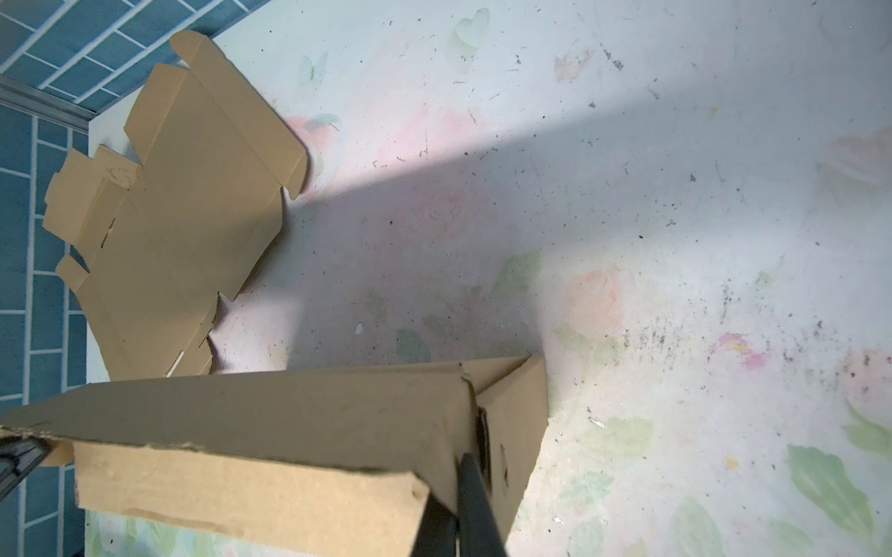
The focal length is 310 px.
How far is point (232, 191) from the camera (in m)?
0.41
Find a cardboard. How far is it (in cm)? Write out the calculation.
Pixel: (172, 225)
Edge pixels: (97, 340), (234, 68)
Size in the image = sqrt((234 - 97)^2 + (340 - 68)^2) = 305 px
True size: about 46.2 cm
Distance = focal length * true size / size in the image = 310 * 46.2 / 305 = 47.0 cm
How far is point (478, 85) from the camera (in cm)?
28.9
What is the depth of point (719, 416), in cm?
21.1
